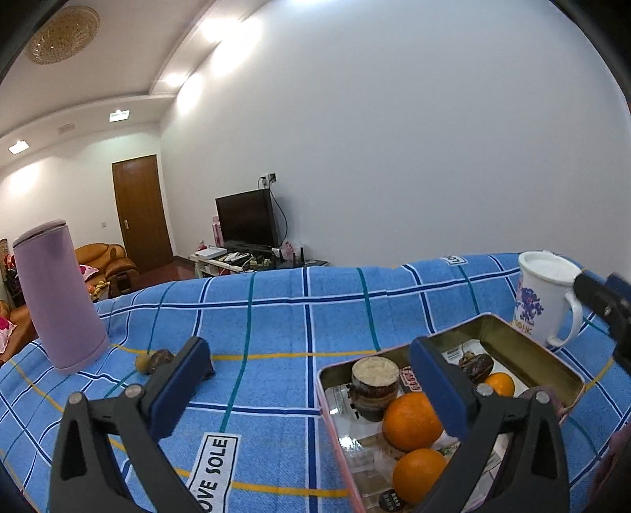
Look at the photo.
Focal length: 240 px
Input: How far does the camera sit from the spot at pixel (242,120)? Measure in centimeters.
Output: It's 177.7 cm away.
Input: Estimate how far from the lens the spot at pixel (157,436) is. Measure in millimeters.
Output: That's 53 mm.
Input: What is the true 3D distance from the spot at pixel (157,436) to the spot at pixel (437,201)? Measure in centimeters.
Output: That's roughly 127.5 cm.
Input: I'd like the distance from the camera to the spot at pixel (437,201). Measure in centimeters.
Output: It's roughly 104.7 cm from the lens.
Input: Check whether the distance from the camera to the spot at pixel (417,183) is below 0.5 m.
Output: No.
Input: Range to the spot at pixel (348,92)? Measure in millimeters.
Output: The camera is 1124 mm from the spot at pixel (348,92).
